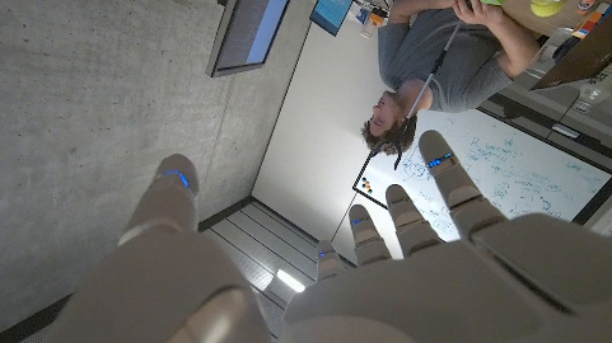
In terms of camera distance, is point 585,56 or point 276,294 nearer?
point 585,56

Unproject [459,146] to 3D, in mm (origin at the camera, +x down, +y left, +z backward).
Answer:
(-138, -961, -1803)

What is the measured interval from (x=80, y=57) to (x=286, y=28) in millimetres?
1380

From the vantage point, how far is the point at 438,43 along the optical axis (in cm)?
125.4

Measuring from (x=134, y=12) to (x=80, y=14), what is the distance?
18.2cm

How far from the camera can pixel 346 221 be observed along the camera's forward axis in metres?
2.46

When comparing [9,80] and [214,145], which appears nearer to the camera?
[9,80]

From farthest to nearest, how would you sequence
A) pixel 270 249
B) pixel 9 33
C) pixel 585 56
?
pixel 270 249
pixel 9 33
pixel 585 56

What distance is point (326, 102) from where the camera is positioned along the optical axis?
2363 mm

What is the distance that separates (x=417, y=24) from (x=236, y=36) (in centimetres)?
87.5

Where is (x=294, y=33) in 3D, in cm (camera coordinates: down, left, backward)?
(-93.6, 8.9, -215.5)

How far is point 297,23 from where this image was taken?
6.957ft

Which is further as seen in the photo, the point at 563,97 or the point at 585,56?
the point at 563,97

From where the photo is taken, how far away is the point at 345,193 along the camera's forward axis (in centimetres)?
242.6

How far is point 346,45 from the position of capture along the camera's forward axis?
88.06 inches

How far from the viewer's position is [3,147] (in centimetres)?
80.5

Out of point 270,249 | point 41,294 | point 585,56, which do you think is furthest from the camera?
point 270,249

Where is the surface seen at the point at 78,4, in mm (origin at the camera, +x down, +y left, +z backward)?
(-449, 670, -841)

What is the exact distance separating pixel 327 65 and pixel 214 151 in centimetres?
111.2

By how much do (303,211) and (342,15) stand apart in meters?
1.48

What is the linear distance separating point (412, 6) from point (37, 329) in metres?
2.01

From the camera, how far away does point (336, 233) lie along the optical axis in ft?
8.24

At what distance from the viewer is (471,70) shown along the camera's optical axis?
4.003 ft
